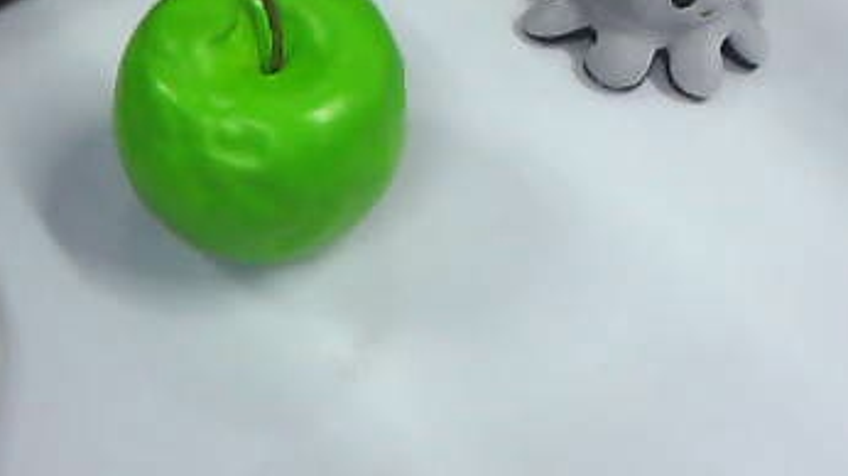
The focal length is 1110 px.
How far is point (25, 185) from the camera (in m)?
0.329
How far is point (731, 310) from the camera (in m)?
0.343
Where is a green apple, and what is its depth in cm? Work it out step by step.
Location: (261, 82)
Edges: (116, 110), (403, 110)
Apparent size = 403 − 116 = 287 px
Physical size ≈ 7.4 cm
Distance from the camera = focal length × physical size ÷ apparent size = 1110 × 7.4 ÷ 287 = 28.6 cm
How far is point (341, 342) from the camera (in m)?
0.314
